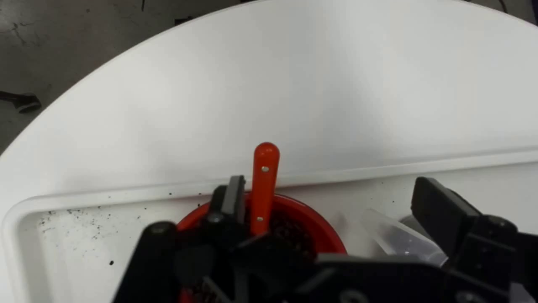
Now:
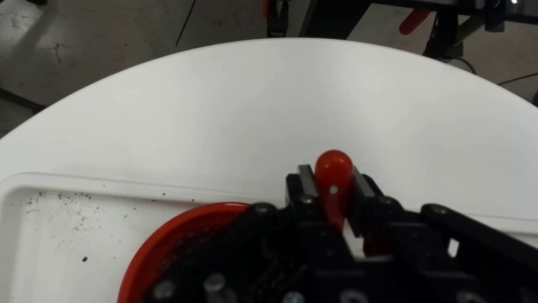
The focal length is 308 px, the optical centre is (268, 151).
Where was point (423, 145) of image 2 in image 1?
[424, 89]
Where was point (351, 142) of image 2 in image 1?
[348, 100]
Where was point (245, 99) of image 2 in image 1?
[231, 75]
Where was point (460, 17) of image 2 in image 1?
out of view
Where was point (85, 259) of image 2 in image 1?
[111, 263]
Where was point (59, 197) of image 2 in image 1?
[69, 211]
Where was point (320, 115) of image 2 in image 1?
[312, 77]
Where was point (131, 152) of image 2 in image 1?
[127, 154]
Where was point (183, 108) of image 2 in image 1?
[168, 98]
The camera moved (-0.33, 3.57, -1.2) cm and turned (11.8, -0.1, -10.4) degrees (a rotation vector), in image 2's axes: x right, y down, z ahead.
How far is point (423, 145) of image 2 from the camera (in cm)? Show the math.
Match in image 1: (424, 89)
Lens distortion: small
Without the rotation = (424, 89) rotated by (-11.8, 0.1, 10.4) degrees = (426, 182)
Parallax in y = 182 − 145 = 37 px
Pixels from centre = 182 − 151 = 31 px
Depth = (focal length × move down − pixels from centre × move ahead) ÷ parallax = (308 × 3.57 − 31 × (-1.2)) ÷ 37 = (1099.56 − (-37.2)) ÷ 37 = 1136.76 ÷ 37 = 30.7 cm
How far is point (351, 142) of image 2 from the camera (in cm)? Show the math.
Match in image 1: (348, 100)
Lens distortion: small
Without the rotation = (348, 100) rotated by (-11.8, 0.1, 10.4) degrees = (350, 179)
Parallax in y = 179 − 142 = 37 px
Pixels from centre = 179 − 151 = 28 px
Depth = (focal length × move down − pixels from centre × move ahead) ÷ parallax = (308 × 3.57 − 28 × (-1.2)) ÷ 37 = (1099.56 − (-33.6)) ÷ 37 = 1133.16 ÷ 37 = 30.6 cm
